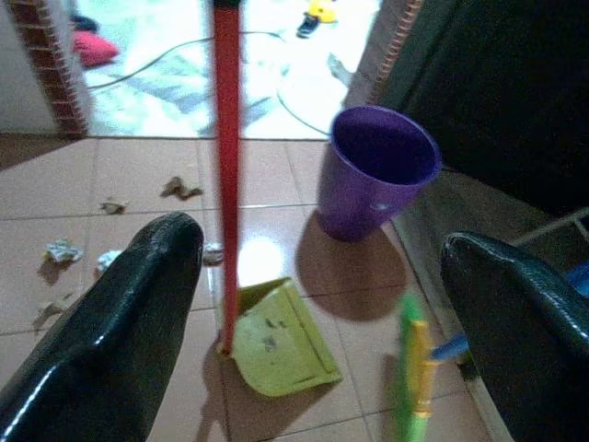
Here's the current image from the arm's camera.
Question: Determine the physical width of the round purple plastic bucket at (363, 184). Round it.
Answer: 33 cm.

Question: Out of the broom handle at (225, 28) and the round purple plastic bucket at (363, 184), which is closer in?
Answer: The broom handle.

